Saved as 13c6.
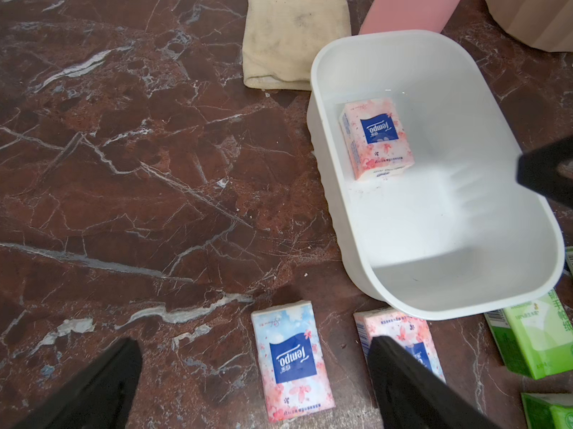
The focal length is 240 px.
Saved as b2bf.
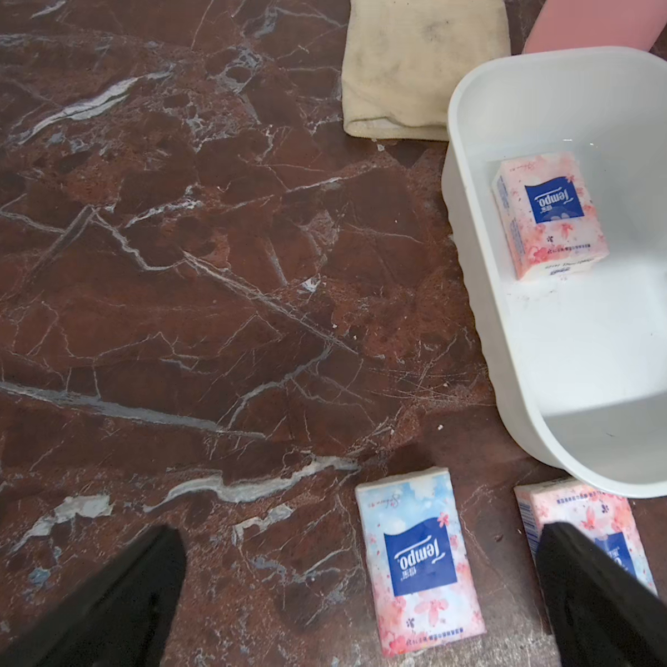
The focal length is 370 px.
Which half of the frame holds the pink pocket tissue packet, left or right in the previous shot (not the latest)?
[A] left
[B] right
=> B
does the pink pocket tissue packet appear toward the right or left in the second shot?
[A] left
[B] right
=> B
